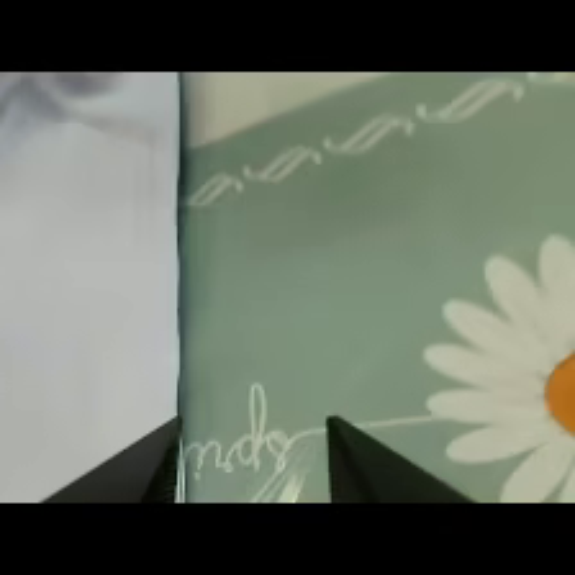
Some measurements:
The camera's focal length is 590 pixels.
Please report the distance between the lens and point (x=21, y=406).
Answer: 35.1 cm
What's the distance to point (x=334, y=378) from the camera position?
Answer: 25.6 cm
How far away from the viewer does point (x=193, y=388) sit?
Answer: 29.2 cm
